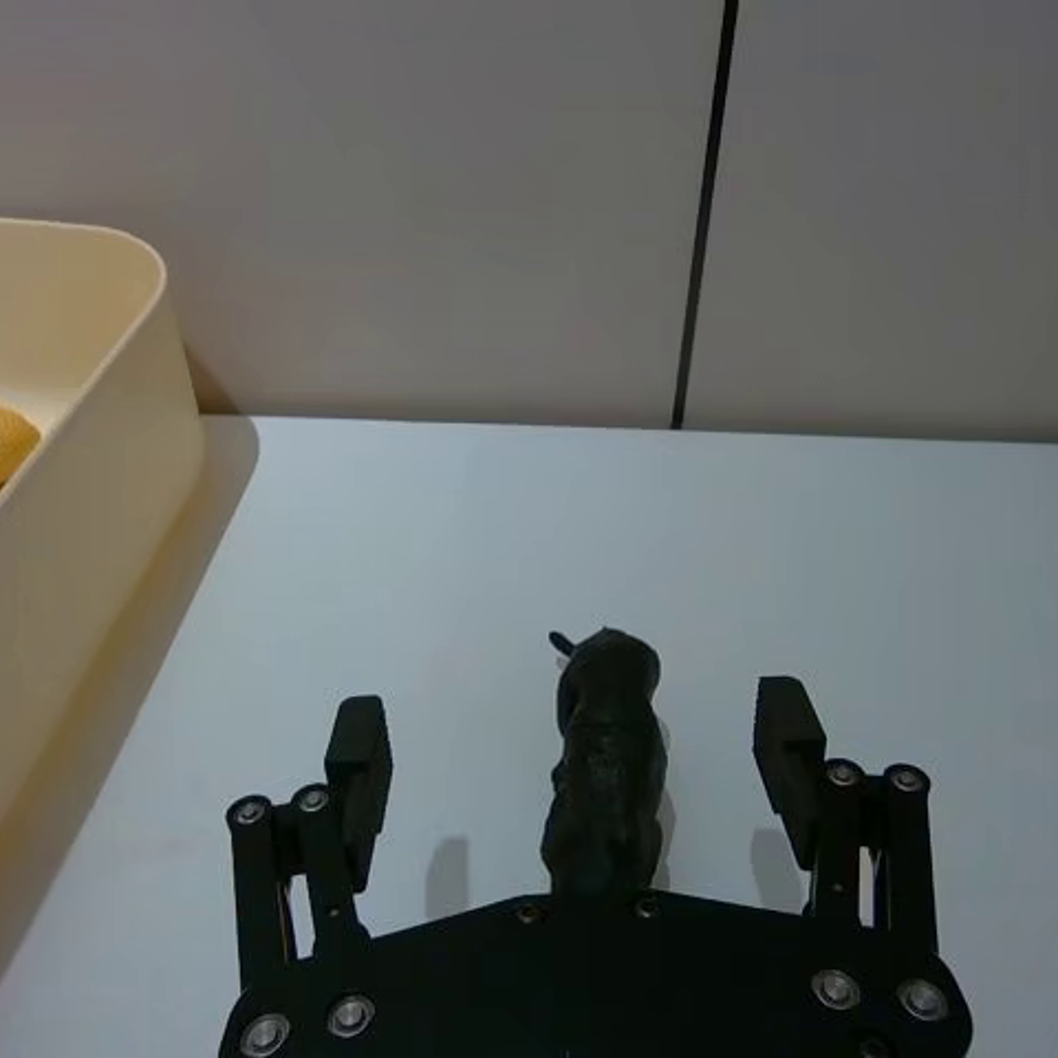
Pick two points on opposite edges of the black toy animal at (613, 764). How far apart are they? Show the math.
Physical size ≈ 2.4 cm
Edge pixels: (558, 762), (666, 767)
Apparent size = √((666 - 558)² + (767 - 762)²) = 108 px
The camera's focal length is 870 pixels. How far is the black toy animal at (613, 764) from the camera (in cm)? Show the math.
Depth = focal length · physical size / apparent size = 870 · 2.4 / 108 = 19.3 cm
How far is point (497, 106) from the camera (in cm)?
28.1
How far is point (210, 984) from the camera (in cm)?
20.3
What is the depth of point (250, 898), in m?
0.136
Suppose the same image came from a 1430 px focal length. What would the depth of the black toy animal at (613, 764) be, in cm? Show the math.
Depth = focal length · physical size / apparent size = 1430 · 2.4 / 108 = 31.8 cm
